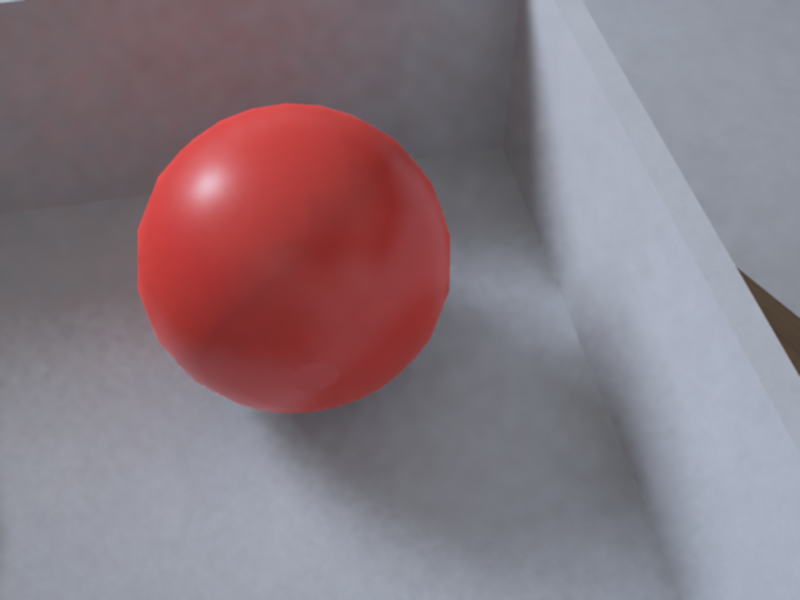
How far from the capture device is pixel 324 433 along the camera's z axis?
22.7 cm

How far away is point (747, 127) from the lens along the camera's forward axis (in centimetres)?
150.5

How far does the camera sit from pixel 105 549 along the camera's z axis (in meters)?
0.207

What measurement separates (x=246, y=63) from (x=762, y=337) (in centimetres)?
16.4

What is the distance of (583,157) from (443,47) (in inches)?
2.59

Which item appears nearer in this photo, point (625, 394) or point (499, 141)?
point (625, 394)

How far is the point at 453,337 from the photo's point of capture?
0.246 meters

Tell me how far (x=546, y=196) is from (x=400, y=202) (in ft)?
0.261

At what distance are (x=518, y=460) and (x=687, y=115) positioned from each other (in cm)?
143.3

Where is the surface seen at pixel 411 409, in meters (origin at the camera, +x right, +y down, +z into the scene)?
(0.003, 0.029, 0.231)

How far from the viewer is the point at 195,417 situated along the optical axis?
230mm

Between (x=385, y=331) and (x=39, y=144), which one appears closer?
(x=385, y=331)

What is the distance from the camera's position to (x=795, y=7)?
1.735 metres

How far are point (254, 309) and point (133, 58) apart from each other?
0.105 metres

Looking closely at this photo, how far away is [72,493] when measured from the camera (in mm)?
216

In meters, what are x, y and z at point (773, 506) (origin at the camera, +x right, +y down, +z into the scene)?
(0.065, 0.036, 0.152)

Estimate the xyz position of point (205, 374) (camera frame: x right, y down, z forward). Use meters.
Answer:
(-0.043, 0.017, 0.195)

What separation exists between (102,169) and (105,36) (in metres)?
0.048

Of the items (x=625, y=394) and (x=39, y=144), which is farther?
(x=39, y=144)

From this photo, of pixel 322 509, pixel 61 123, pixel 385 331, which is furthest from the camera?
pixel 61 123

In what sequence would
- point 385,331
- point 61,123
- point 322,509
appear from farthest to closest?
point 61,123, point 322,509, point 385,331

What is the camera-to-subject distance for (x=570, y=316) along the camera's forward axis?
250mm

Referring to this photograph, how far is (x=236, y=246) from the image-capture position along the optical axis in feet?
0.583
